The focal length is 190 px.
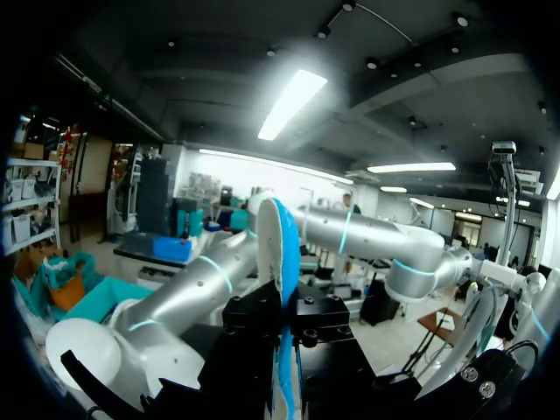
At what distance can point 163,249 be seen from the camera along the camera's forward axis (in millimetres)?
1221

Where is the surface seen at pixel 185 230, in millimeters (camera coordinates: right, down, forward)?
(-1008, 157, 1688)

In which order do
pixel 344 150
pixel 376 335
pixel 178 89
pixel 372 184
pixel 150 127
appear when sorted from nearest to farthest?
pixel 376 335
pixel 178 89
pixel 150 127
pixel 344 150
pixel 372 184

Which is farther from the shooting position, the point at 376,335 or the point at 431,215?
the point at 431,215

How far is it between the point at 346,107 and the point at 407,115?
43.63 inches

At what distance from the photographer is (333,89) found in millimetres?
2098

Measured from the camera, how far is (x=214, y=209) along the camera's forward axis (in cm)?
453.2

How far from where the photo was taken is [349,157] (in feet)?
16.097

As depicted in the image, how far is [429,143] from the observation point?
2465 millimetres

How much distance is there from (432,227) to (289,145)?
4.947 meters

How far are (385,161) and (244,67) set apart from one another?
3.744 metres

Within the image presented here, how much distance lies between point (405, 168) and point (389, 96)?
205.8 centimetres

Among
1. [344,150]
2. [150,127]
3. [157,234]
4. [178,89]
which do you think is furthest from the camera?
[344,150]

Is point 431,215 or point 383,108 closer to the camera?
point 383,108

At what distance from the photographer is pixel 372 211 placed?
5.538 metres

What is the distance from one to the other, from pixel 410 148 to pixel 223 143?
4400 mm

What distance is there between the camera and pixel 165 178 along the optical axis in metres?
1.414

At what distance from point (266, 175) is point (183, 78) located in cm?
331.4

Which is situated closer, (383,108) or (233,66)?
(233,66)

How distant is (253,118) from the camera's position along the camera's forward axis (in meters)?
3.628

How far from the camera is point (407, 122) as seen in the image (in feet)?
7.937

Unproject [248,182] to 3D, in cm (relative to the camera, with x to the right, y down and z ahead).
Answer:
(-97.3, -88.0, 487.7)

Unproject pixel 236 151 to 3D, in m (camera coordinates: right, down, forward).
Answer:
(-1.281, -1.676, 4.589)
